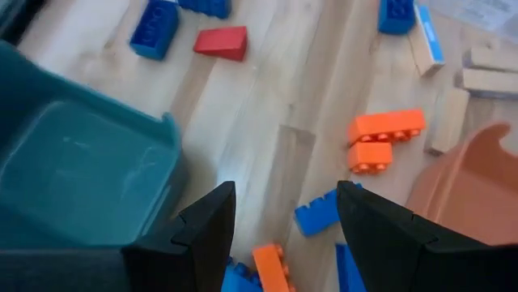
The vertical direction in the picture that takes the teal tray near [94, 175] to the long orange brick near [392, 126] is up.
The horizontal direction the red block near [222, 43] must move in the image to reach the long orange brick near [392, 126] is right.
compared to the red block near [222, 43], the teal tray near [94, 175] is more to the left in this shot.
direction to move the long orange brick near [392, 126] to reach the blue block near [157, 27], left or right: left
